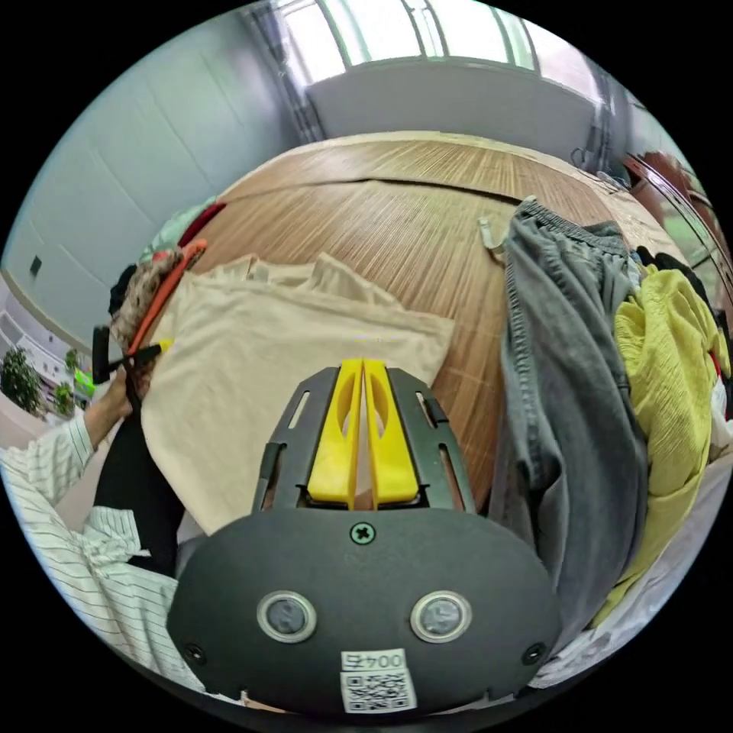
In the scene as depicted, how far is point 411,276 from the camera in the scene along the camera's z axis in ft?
0.883

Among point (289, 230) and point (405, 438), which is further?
point (289, 230)

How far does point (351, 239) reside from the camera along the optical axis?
0.326 meters

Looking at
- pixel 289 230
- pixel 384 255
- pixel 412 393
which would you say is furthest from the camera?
pixel 289 230

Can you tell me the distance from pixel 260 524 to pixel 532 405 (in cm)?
17.6

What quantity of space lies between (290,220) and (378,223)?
0.228m

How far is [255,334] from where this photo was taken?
0.863ft

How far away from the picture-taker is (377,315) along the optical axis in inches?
9.32

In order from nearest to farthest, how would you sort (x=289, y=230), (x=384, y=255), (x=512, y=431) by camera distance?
(x=512, y=431) < (x=384, y=255) < (x=289, y=230)

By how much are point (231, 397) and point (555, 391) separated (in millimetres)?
332

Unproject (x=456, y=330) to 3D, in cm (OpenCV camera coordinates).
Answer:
(10.0, -4.4, 22.7)

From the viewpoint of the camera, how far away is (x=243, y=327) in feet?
0.895

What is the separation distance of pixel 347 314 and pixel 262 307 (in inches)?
5.38

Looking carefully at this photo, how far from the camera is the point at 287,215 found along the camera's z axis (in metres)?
0.422

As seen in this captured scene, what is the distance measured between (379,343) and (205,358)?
26.7cm

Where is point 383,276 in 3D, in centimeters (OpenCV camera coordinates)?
(2.2, -12.8, 27.7)

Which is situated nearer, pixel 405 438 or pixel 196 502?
pixel 405 438

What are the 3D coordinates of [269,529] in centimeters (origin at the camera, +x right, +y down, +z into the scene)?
(-2.6, 4.2, 4.3)

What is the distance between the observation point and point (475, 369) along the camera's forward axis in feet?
0.675

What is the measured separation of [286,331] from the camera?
0.252m

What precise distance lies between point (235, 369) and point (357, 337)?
0.168m

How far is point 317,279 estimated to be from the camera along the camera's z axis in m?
0.281

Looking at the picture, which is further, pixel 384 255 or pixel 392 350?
pixel 384 255
